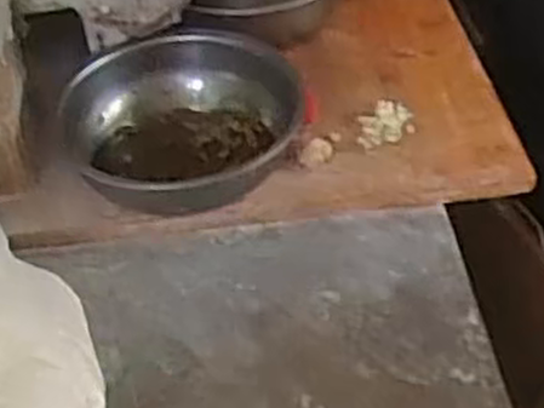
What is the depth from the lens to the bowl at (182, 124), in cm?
85.3
